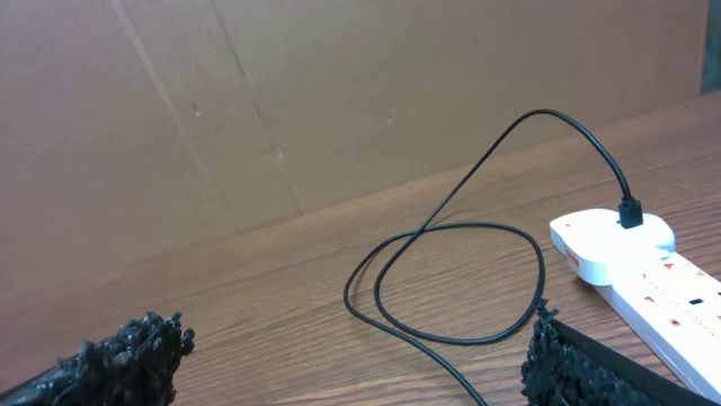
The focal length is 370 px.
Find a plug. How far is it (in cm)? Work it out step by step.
Position in the image: (629, 208)
Opposite edges: (630, 197), (630, 227)
Apparent span = 227 - 197 = 30 px
True span ≈ 2.5 cm
Distance from the camera = focal length * true span / apparent span = 370 * 2.5 / 30 = 30.8 cm
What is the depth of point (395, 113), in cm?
59.2
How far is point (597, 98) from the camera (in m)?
0.58
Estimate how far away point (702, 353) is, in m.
0.22
